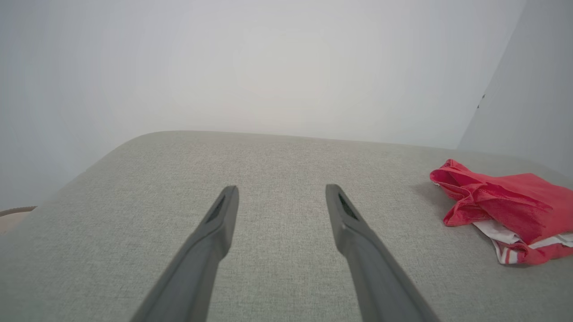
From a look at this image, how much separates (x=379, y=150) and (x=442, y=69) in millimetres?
407

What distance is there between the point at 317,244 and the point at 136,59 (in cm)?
67.4

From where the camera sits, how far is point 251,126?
2.297ft

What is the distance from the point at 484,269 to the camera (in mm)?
235

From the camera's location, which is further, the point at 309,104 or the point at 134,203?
the point at 309,104

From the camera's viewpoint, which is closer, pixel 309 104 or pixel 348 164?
pixel 348 164

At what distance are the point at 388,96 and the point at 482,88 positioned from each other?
1.032ft

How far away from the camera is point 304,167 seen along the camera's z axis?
377 millimetres

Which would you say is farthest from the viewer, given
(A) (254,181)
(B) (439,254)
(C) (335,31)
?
(C) (335,31)

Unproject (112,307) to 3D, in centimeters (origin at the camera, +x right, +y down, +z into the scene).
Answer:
(-14.9, 13.2, 17.7)

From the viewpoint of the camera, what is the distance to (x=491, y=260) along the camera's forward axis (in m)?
0.24

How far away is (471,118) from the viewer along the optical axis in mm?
725

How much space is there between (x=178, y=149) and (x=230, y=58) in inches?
12.28

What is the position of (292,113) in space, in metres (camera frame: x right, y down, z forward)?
(0.020, -0.126, 0.687)

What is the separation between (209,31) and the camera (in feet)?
1.85

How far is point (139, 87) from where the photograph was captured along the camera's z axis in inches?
24.77

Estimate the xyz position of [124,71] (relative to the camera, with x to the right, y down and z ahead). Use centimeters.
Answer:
(-46.2, -23.4, 60.6)

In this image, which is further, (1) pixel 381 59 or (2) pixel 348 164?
(1) pixel 381 59

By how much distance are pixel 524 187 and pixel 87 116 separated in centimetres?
102.8

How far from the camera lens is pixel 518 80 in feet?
2.17

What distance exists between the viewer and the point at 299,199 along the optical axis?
30.5 centimetres

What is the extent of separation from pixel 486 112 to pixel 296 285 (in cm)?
87.9

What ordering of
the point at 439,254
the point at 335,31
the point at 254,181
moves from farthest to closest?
the point at 335,31, the point at 254,181, the point at 439,254
